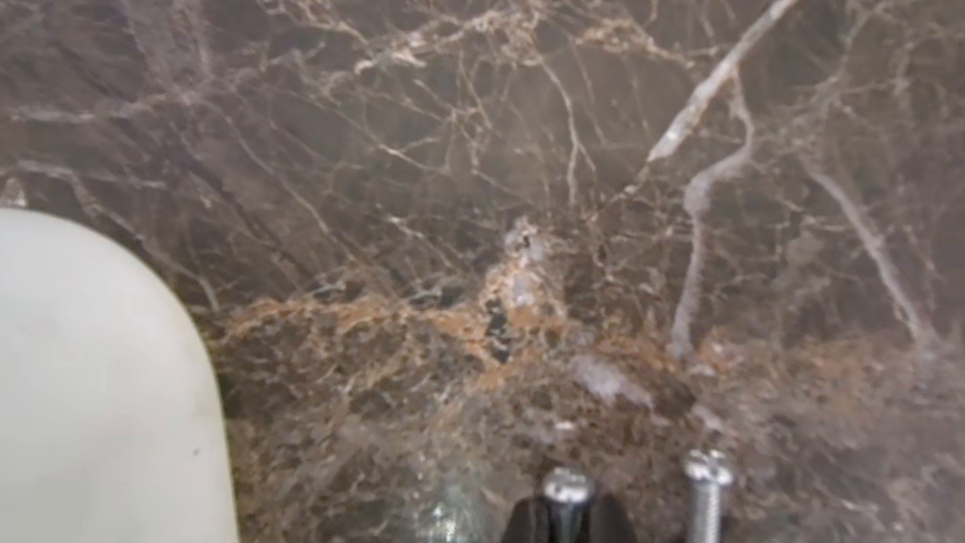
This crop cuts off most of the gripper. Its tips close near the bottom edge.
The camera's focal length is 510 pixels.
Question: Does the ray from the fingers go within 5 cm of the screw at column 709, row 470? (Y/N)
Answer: Y.

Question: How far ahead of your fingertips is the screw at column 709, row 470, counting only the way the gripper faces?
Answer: About 0.006 m.

